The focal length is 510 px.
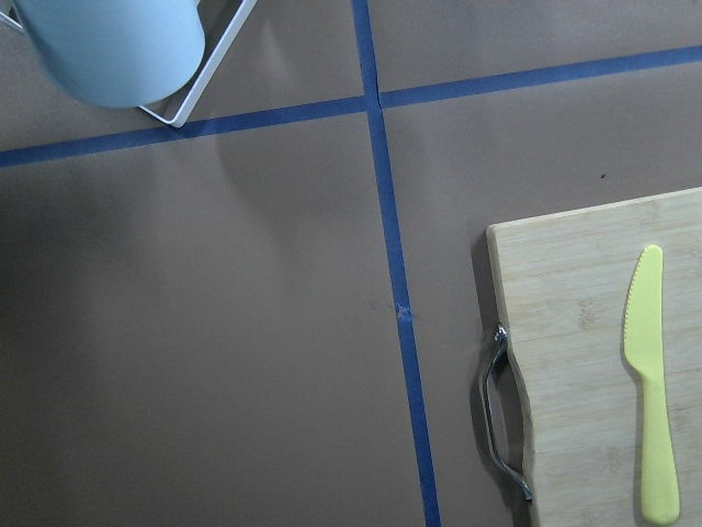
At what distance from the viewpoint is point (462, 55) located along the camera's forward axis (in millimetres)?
314

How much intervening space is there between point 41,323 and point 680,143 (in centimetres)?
41.6

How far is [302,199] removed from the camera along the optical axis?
0.32 meters

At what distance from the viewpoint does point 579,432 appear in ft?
1.02

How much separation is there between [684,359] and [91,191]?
14.89 inches

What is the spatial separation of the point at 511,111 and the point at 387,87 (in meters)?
0.08

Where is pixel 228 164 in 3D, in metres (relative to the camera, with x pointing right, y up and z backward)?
(-0.076, 0.064, -0.318)

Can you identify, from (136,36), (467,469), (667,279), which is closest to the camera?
(136,36)

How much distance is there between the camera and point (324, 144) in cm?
31.7

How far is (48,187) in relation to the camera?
12.50 inches

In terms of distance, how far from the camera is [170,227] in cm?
31.9

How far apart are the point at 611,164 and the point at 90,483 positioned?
0.39m

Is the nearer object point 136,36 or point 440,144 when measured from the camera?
point 136,36

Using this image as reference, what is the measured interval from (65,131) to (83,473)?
0.22 m

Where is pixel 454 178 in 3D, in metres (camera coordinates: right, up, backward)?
(0.064, 0.055, -0.318)

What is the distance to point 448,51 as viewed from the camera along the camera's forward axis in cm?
31.4

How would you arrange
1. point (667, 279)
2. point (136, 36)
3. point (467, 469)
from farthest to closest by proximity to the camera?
1. point (467, 469)
2. point (667, 279)
3. point (136, 36)

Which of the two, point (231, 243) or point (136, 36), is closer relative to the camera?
point (136, 36)

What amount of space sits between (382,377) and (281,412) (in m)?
0.07

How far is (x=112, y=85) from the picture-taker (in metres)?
0.21

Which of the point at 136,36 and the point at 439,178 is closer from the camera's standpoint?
the point at 136,36

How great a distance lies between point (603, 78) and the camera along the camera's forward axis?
31.4 cm

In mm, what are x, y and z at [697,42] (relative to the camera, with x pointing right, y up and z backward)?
(213, 138, -313)
